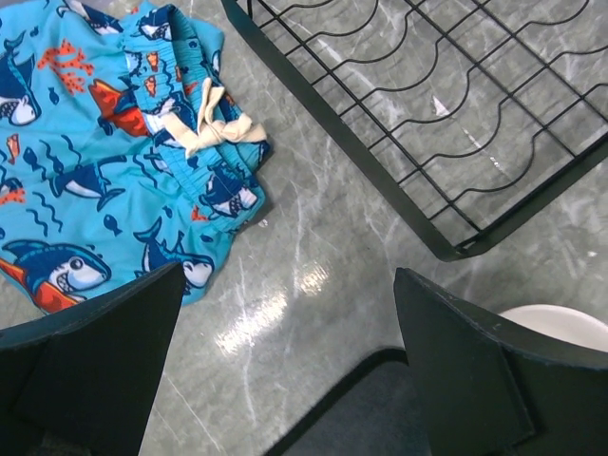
Prompt: what's the side-to-side gap from the fingers to the white bowl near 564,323
In mm, please.
Response: The side offset from the fingertips to the white bowl works out to 170 millimeters to the right.

Prompt: what's the side-to-side gap from the fingers to the shark-print cloth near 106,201
In mm, please.
Response: The side offset from the fingertips to the shark-print cloth works out to 150 millimeters to the left.

Prompt: From the fingertips, how far forward (along the gripper axis) is the shark-print cloth (mm)?
Response: The approach-axis offset between the TCP and the shark-print cloth is 119 millimeters.

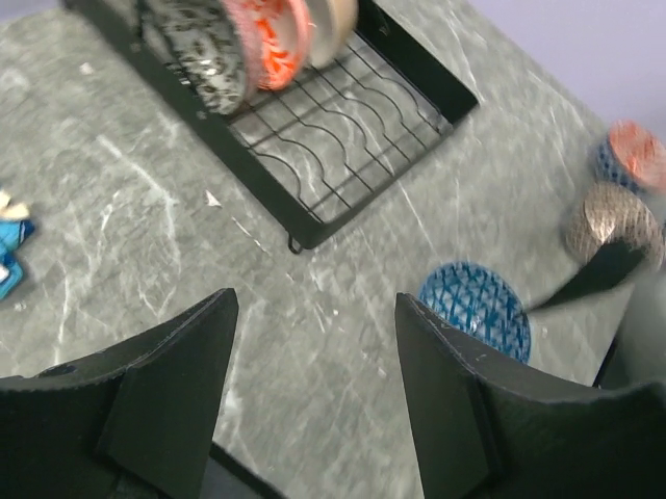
Prompt: what's the side-to-side gap from the fingers to the bowl near 470,296
In mm, please.
Response: The side offset from the fingertips to the bowl near 470,296 works out to 142 millimeters to the right.

Prompt: From the fingertips, how far forward (along the gripper axis) is the bowl near 470,296 (mm)?
Response: The approach-axis offset between the TCP and the bowl near 470,296 is 143 millimeters.

